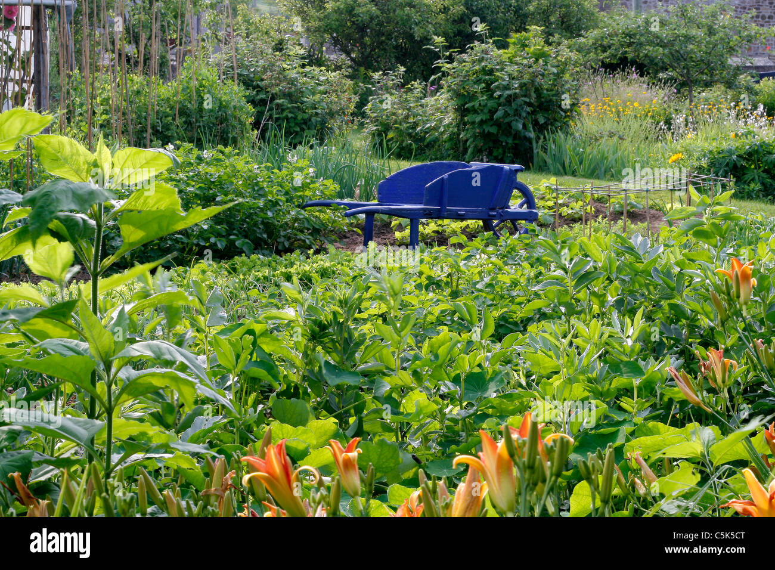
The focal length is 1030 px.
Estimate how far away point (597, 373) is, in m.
1.794
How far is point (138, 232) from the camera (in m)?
1.561
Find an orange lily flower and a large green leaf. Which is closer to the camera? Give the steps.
Orange lily flower: pixel (495, 472), depth ≈ 137.8 cm
Large green leaf: pixel (157, 226), depth ≈ 155.1 cm
Compare the depths: 137.8 < 155.1
Closer to the camera: orange lily flower
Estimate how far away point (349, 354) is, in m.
1.858
